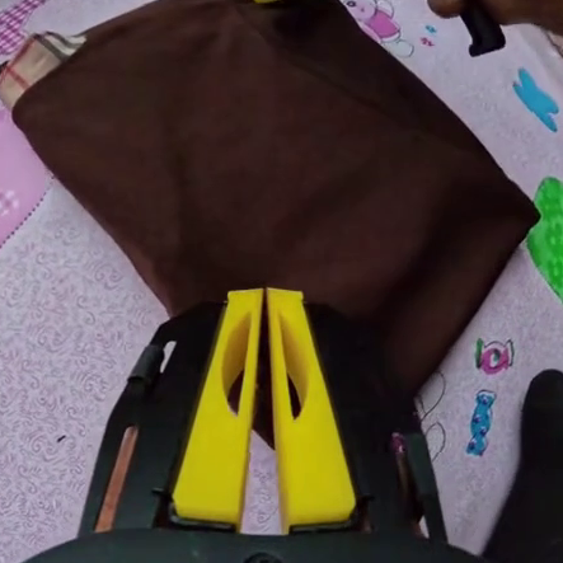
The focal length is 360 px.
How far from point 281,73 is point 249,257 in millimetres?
162

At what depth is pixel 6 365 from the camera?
0.199m

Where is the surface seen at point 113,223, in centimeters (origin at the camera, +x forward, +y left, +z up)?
(21.5, 10.9, 3.9)

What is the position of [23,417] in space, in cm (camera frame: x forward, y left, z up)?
(19.3, 17.6, -9.2)

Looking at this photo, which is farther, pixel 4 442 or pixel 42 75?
pixel 42 75

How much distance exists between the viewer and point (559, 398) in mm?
219

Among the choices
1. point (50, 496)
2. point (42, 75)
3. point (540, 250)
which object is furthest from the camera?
point (540, 250)

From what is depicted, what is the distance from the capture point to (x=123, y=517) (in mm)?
54

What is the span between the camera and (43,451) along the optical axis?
19.1 cm

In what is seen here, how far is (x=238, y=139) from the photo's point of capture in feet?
0.795

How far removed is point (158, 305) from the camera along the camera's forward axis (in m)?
0.235

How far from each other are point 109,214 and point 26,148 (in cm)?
12.3

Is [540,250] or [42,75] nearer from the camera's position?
[42,75]

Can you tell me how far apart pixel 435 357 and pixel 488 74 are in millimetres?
406

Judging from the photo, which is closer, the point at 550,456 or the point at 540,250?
the point at 550,456

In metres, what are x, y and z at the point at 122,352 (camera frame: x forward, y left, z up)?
(0.221, 0.106, -0.047)

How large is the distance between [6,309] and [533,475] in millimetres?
424

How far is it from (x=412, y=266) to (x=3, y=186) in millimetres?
322

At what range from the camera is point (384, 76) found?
0.286m

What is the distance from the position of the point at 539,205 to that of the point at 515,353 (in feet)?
0.604

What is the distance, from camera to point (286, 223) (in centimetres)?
23.2

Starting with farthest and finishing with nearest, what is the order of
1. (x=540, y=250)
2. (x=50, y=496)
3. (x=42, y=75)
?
1. (x=540, y=250)
2. (x=42, y=75)
3. (x=50, y=496)

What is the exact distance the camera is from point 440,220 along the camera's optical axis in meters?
0.258
